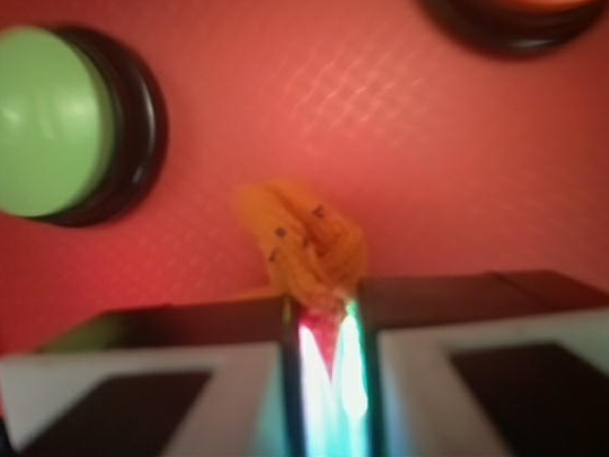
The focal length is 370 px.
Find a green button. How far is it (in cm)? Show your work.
Pixel: (54, 104)
Endpoints: (56, 35), (56, 212)
Span in pixels = 212 - 35 = 177 px
Real span: about 6.5 cm
Depth = focal length * real span / span in pixels = 370 * 6.5 / 177 = 13.6 cm
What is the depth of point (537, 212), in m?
0.154
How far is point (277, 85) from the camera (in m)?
0.153
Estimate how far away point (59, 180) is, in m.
0.129
